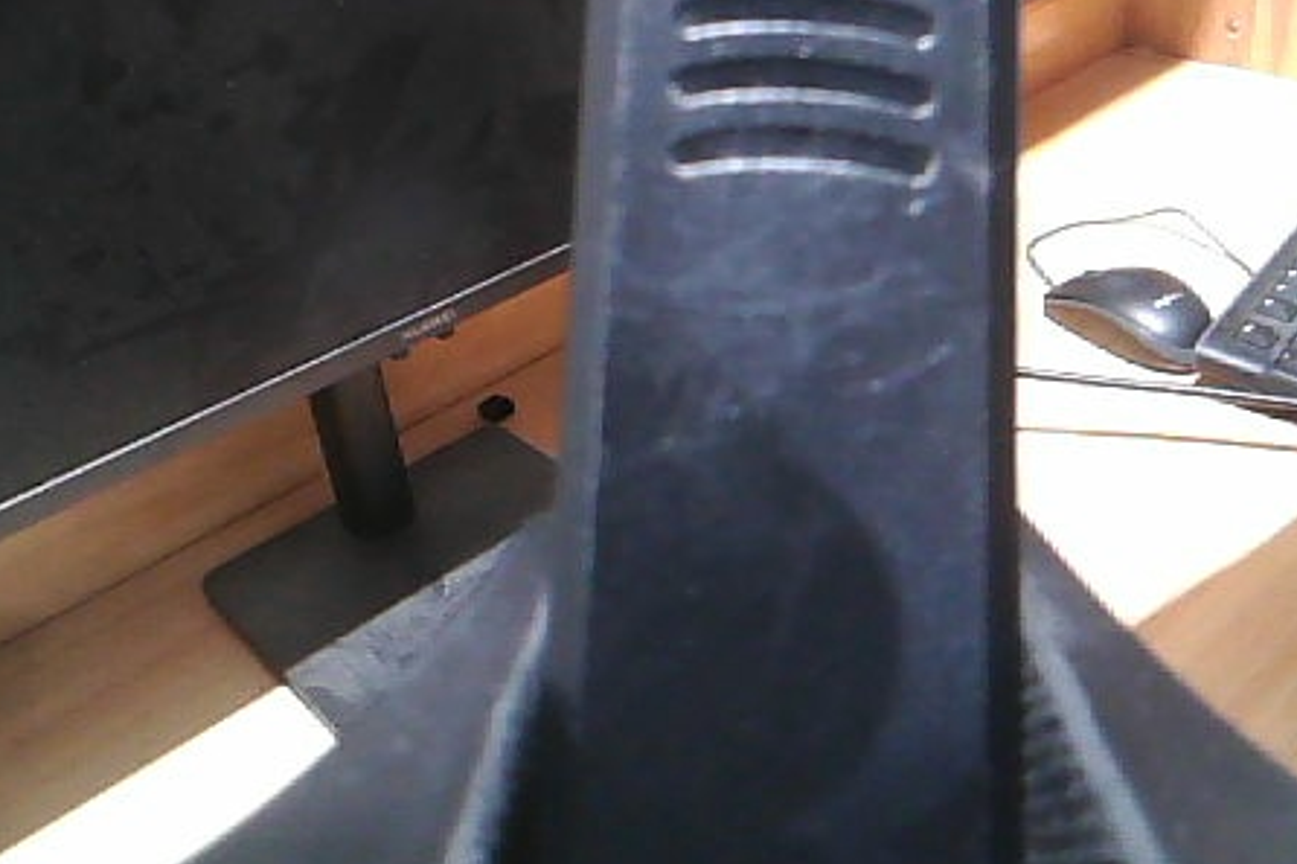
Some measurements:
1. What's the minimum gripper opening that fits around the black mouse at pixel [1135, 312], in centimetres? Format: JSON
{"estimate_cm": 5.5}
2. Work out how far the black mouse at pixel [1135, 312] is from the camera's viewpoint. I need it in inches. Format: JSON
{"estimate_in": 31.6}
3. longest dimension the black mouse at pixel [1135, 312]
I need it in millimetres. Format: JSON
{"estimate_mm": 82}
